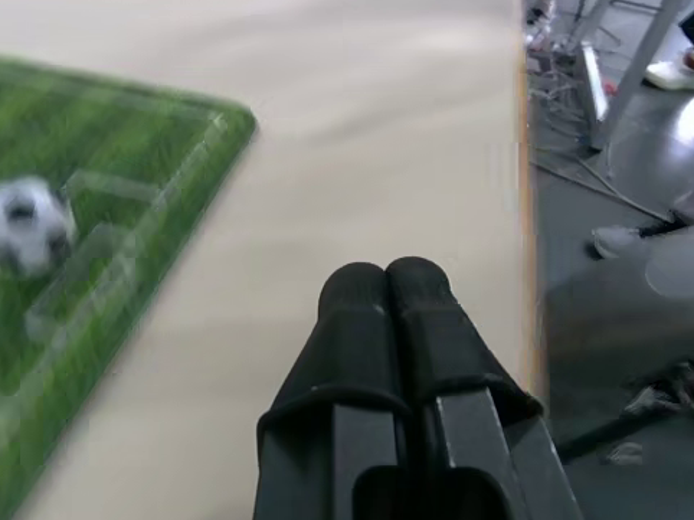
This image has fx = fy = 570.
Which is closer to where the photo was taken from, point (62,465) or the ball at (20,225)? Point (62,465)
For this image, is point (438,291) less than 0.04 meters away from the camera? No
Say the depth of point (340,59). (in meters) ~0.268 meters
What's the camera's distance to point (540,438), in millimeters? ~65 millimeters
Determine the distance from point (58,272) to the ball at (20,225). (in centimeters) ~1.7 centimeters
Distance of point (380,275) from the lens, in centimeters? ~9.3 centimeters
